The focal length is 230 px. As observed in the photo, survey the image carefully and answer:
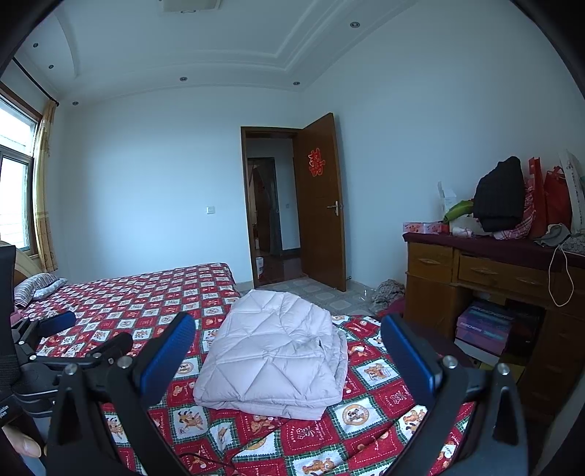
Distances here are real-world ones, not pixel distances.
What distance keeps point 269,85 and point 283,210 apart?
253.0cm

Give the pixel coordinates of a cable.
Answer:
(205, 459)

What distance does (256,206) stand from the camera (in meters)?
4.226

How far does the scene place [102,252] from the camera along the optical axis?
1966 mm

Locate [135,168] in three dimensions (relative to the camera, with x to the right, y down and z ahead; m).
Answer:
(-1.729, -0.918, 2.028)

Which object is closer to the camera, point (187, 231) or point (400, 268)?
point (400, 268)

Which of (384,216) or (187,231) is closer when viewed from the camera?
(384,216)

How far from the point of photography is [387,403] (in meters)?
0.298

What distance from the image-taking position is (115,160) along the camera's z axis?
1890mm

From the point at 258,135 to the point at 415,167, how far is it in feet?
6.684

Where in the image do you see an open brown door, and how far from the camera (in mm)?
(322,201), 2598 mm

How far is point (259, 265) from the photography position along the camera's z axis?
316.3cm

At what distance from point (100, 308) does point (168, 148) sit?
2064 millimetres

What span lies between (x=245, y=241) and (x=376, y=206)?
1.569 metres

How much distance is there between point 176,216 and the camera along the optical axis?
91.99 inches

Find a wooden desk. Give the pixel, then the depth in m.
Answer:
(475, 278), 0.671 m

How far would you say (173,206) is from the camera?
230.6 centimetres

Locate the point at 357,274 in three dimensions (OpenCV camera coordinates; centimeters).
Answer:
(76.5, 27.9, 236.8)

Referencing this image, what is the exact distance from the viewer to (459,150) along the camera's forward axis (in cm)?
103.9
